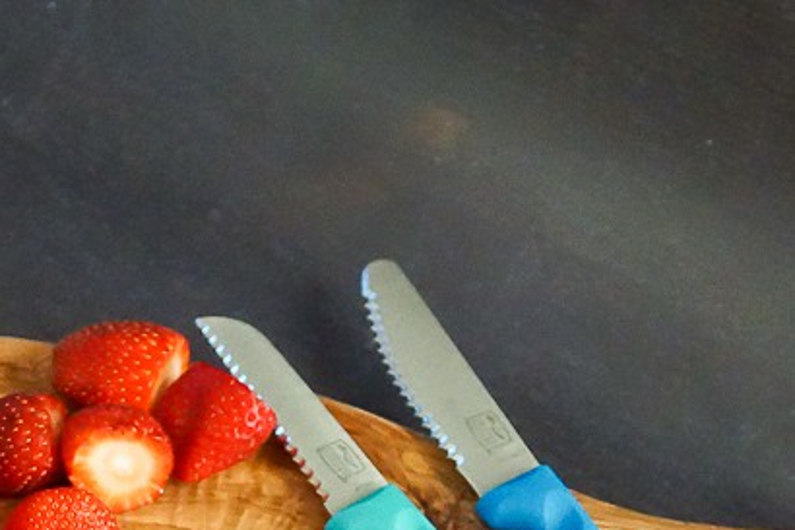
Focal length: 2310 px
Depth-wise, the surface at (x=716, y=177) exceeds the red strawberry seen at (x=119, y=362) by fourteen centimetres.
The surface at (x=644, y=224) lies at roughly eighty-one centimetres from the camera.
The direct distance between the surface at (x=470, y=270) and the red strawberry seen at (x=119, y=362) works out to seventeen centimetres.
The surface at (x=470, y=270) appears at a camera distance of eighty centimetres.
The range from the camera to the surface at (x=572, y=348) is seventy-seven centimetres.
